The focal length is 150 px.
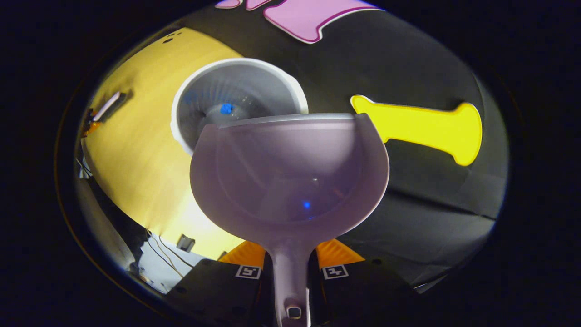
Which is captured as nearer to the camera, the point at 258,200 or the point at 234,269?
the point at 234,269

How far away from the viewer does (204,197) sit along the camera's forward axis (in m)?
0.125

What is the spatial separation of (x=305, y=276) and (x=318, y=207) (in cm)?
9.3

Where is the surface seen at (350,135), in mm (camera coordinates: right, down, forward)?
(73, -44, 164)

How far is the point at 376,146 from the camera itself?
0.464 ft

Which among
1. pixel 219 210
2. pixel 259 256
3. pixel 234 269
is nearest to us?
pixel 234 269

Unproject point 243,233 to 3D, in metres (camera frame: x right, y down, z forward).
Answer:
(-0.044, 0.068, 0.113)

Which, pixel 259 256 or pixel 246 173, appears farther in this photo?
pixel 246 173

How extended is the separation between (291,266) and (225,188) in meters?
0.124

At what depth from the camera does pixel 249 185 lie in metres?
0.171

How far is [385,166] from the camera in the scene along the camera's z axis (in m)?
0.126

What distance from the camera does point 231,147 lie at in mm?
172

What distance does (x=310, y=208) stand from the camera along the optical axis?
0.511ft

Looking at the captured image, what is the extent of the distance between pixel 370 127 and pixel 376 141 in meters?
0.022

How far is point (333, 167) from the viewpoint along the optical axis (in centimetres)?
17.0

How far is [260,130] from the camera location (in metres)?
0.167

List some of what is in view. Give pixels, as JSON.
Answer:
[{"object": "pale lilac dustpan", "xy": [291, 181]}, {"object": "desk", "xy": [131, 150]}, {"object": "small blue scrap", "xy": [226, 108]}]

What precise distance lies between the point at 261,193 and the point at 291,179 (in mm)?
41
